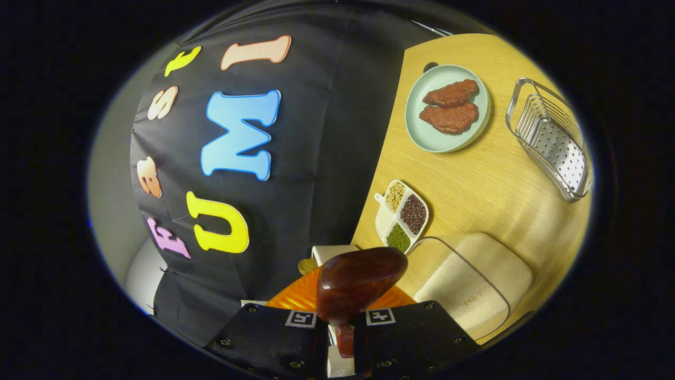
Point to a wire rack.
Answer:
(551,140)

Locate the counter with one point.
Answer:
[490,184]

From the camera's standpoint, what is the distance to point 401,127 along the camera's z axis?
385 millimetres

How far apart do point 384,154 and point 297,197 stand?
35.7 cm

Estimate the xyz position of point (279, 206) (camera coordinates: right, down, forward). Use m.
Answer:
(-0.230, 0.057, 0.633)

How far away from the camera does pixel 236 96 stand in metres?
0.435

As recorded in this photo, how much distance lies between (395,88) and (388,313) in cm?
65.4

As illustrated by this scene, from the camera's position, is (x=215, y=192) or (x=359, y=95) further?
(x=215, y=192)

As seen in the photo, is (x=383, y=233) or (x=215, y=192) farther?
(x=215, y=192)

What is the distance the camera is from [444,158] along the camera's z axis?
9.94 inches

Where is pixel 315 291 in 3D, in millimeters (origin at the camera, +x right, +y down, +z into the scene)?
(-15, 71, 93)

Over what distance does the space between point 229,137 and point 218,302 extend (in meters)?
1.198

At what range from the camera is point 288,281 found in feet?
2.500

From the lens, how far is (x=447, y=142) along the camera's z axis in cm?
23.0

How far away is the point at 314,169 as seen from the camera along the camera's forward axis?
59.1cm

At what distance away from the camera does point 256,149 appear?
1.755 feet

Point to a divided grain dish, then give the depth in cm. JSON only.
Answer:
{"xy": [403, 216], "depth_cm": 34.0}

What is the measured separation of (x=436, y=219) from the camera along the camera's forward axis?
26.1cm

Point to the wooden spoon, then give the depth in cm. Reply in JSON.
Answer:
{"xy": [358, 285], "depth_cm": 5.5}

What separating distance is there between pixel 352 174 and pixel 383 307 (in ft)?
1.838

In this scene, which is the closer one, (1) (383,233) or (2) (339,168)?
(1) (383,233)

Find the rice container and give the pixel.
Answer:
[474, 285]
